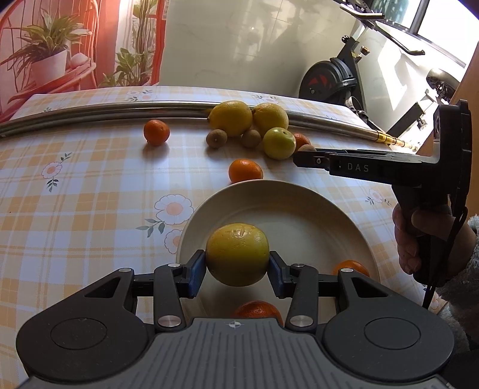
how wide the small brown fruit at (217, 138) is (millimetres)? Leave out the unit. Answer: 28
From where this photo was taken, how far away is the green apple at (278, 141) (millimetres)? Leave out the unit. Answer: 290
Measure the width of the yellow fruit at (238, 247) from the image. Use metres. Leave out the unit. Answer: 0.039
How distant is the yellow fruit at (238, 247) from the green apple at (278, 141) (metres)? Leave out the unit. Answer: 0.202
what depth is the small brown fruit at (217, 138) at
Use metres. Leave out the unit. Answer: 0.286
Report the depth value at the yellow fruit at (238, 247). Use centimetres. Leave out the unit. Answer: 13.1
